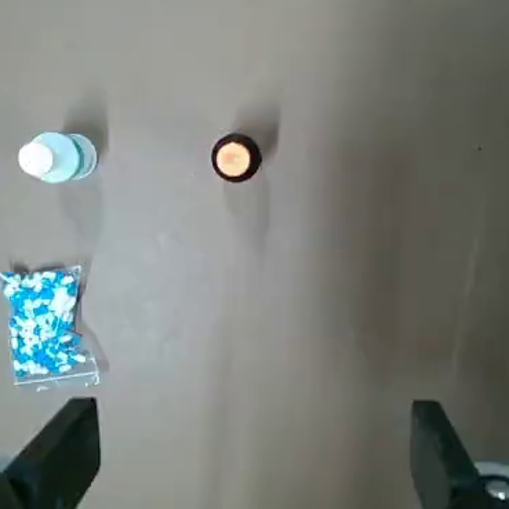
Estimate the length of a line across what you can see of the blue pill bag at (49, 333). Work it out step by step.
Physical size ≈ 12.9 cm
Edges: (38, 270), (58, 383)
Size in pixels = √((58 − 38)² + (383 − 270)²) = 115 px
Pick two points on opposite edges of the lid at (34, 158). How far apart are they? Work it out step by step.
Physical size ≈ 2.9 cm
Edges: (20, 151), (52, 167)
Size in pixels = √((52 − 20)² + (167 − 151)²) = 36 px
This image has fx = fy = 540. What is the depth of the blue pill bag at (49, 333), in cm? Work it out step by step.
Depth = focal length × physical size ÷ size in pixels = 540 × 12.9 ÷ 115 = 60.6 cm
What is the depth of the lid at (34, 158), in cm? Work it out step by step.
Depth = focal length × physical size ÷ size in pixels = 540 × 2.9 ÷ 36 = 43.5 cm
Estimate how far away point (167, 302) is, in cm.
58.0
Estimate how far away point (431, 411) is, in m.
0.13
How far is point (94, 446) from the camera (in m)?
0.14
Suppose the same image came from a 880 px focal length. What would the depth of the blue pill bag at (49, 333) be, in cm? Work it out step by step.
Depth = focal length × physical size ÷ size in pixels = 880 × 12.9 ÷ 115 = 98.7 cm
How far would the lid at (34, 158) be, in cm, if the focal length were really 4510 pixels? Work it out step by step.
Depth = focal length × physical size ÷ size in pixels = 4510 × 2.9 ÷ 36 = 363.3 cm
